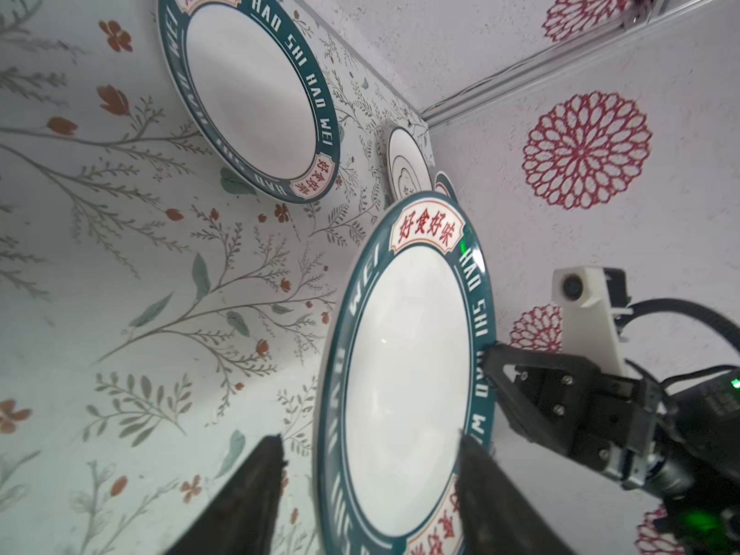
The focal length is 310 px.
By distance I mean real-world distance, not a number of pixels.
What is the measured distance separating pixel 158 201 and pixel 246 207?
6.4cm

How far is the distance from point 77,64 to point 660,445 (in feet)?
1.404

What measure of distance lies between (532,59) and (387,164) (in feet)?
1.425

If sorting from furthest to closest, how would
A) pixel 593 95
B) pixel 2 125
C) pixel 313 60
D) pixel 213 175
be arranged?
pixel 593 95, pixel 313 60, pixel 213 175, pixel 2 125

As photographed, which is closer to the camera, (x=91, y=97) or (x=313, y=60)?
(x=91, y=97)

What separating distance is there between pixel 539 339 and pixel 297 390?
0.610 metres

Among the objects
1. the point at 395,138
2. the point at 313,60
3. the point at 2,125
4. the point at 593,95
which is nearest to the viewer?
the point at 2,125

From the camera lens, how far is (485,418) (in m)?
0.226

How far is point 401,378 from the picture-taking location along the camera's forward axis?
0.155m

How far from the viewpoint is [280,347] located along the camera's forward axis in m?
0.249

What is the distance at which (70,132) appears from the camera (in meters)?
0.156

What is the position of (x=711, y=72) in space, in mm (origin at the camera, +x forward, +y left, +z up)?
(520, -569, 319)

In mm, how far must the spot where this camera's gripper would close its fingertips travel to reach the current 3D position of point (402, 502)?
81

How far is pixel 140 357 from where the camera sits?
6.60 inches

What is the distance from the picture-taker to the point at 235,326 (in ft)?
0.715

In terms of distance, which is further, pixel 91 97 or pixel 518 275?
pixel 518 275

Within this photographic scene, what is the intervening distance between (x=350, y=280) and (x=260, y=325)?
162 mm

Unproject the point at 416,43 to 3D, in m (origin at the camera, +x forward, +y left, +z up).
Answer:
(0.520, -0.078, 0.369)

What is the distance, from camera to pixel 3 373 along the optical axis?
12.6 centimetres

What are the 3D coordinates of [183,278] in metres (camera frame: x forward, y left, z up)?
(0.193, 0.117, 0.000)

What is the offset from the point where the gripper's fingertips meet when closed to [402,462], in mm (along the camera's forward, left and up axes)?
(60, -17, -36)

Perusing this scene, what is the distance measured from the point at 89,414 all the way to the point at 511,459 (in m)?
0.815

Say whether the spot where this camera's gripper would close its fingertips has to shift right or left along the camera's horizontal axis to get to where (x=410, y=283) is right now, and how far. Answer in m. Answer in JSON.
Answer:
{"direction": "right", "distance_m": 0.021}

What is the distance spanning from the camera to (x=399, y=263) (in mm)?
143

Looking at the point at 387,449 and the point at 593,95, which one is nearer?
the point at 387,449

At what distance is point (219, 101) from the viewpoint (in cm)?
22.8

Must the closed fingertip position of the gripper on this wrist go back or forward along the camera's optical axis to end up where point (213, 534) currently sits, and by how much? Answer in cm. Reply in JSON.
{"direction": "back", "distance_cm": 3.5}
